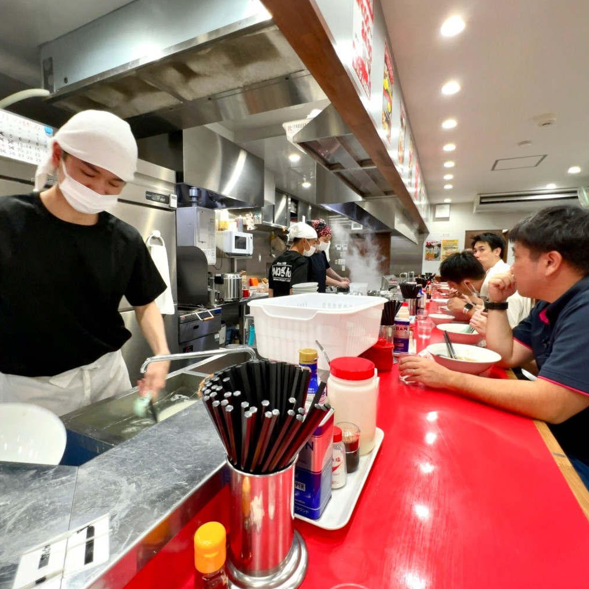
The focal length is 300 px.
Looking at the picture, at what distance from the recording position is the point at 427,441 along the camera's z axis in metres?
0.90

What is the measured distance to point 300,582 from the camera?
48cm

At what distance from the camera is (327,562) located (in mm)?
520

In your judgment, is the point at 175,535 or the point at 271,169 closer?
the point at 175,535

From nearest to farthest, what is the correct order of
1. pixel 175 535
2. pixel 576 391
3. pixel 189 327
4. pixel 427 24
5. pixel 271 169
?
pixel 175 535 → pixel 576 391 → pixel 427 24 → pixel 189 327 → pixel 271 169

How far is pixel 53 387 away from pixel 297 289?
2.13 metres

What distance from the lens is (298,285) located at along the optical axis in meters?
3.07

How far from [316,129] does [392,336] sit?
1.38m

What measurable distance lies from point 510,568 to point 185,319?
3.04 m

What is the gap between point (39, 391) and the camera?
4.05 ft

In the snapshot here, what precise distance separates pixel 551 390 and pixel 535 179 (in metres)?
6.39

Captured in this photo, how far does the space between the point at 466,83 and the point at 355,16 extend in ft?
6.36

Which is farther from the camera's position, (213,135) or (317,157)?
(213,135)

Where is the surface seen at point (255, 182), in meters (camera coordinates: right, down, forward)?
(-0.56, -1.59, 4.31)

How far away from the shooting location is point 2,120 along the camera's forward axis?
6.00 feet

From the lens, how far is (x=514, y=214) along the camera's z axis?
772 cm

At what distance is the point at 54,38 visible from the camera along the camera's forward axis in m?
2.19

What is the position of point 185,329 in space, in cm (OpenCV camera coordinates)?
(-114, 37, 316)

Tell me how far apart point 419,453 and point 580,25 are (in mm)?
2949

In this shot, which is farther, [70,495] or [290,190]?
[290,190]

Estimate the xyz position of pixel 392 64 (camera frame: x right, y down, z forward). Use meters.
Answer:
(0.72, -1.69, 2.23)

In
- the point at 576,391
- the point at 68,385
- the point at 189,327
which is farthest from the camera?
the point at 189,327

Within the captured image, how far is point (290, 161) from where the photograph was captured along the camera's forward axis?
15.1ft
